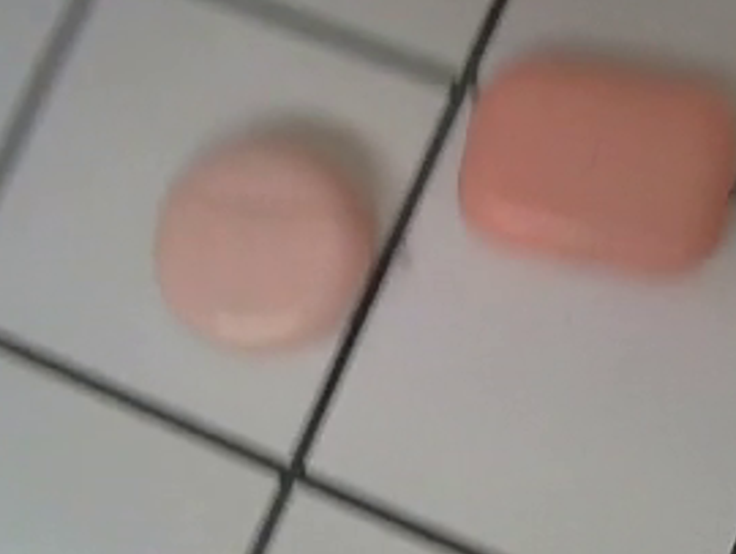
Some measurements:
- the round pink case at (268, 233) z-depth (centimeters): 24.3
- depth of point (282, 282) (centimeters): 24.1
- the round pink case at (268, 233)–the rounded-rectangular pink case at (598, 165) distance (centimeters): 7.4
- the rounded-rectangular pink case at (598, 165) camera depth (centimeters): 22.8
